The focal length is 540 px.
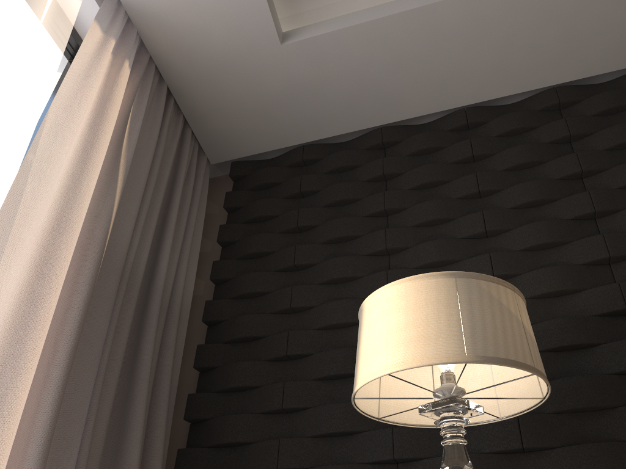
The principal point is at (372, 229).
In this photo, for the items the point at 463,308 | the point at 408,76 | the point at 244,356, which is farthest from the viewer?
the point at 408,76

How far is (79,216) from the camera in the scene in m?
1.62

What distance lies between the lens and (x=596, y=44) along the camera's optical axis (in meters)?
2.22

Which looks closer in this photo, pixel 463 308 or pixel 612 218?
pixel 463 308

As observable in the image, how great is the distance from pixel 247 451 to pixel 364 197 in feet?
3.66

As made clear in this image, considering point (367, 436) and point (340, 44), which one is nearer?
point (367, 436)

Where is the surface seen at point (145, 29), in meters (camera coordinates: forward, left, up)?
(2.13, 0.90, 0.79)

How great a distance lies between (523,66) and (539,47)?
106 mm

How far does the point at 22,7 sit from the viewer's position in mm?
1553

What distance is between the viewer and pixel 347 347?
196 cm

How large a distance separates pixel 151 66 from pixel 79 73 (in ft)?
1.67

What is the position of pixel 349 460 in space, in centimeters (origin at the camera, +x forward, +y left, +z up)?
(176, 8, -76)

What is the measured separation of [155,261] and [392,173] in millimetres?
1049

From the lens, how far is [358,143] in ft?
8.48

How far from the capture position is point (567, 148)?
223 cm

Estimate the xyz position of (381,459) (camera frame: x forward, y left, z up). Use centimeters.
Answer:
(171, -3, -73)

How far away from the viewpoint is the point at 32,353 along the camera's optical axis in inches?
53.7

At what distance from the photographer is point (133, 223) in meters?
1.91

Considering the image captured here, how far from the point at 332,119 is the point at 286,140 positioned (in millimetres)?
273

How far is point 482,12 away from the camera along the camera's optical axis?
2092 millimetres

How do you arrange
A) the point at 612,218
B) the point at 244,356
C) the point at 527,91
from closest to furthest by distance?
the point at 612,218 < the point at 244,356 < the point at 527,91

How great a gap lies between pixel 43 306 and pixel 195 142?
1.37m
